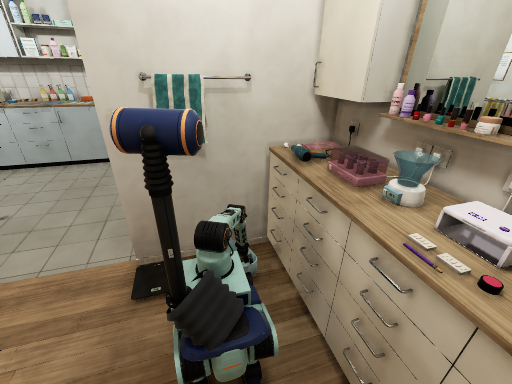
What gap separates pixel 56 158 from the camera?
3.562 m

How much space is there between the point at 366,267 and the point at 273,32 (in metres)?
1.369

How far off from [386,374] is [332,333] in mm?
347

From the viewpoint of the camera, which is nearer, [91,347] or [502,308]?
[502,308]

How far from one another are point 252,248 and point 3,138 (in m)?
3.805

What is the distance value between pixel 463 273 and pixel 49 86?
489.6cm

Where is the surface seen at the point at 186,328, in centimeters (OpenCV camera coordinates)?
(-21.0, 41.2, 73.1)

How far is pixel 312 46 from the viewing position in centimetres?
153.0

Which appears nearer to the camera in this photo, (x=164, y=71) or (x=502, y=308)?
(x=502, y=308)

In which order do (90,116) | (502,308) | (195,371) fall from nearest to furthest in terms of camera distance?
1. (502,308)
2. (195,371)
3. (90,116)

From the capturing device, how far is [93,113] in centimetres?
345.5

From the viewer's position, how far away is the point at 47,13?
3.292 m

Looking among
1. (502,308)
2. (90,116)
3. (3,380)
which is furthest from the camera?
(90,116)

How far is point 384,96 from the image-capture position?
1265 millimetres

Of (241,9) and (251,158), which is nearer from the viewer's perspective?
(241,9)

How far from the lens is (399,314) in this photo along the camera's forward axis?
76.9 centimetres

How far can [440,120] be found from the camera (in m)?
0.993

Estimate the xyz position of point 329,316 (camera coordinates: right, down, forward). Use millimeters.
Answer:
(365, 619, 1203)

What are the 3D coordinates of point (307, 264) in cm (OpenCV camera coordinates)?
(29.1, 41.0, 136.8)

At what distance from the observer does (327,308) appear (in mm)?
1209

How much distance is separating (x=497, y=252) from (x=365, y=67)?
0.927 metres

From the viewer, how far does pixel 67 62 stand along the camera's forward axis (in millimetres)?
3582

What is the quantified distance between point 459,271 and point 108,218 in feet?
8.786
